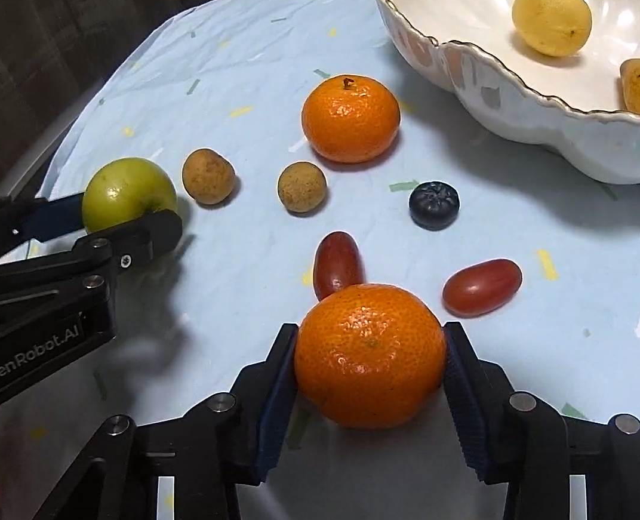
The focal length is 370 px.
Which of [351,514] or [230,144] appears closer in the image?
[351,514]

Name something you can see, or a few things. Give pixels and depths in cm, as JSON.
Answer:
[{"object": "blueberry", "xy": [434, 205], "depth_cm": 14.1}, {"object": "white scalloped bowl", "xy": [634, 150], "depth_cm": 8.3}, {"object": "yellow round fruit", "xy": [551, 17], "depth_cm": 15.0}]

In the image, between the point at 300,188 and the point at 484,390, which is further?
the point at 300,188

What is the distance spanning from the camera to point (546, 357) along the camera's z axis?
0.360ft

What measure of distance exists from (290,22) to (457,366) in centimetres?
30.6

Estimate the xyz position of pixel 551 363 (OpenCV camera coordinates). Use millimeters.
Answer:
(80, 39, 108)

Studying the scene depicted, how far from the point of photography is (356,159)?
0.165 metres

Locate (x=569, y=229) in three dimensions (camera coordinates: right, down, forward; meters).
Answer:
(0.107, -0.012, 0.133)

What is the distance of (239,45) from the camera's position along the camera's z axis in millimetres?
267

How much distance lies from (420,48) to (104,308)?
15.6 cm

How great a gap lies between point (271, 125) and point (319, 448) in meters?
0.168

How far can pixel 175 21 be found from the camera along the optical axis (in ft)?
1.097

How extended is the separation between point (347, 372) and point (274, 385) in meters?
0.019

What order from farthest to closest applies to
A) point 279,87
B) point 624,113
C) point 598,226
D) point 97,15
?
point 97,15 → point 279,87 → point 598,226 → point 624,113

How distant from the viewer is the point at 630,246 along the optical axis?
0.120m

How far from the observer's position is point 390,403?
91mm

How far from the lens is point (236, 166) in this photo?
18.9 cm

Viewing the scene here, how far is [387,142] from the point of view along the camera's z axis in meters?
0.163
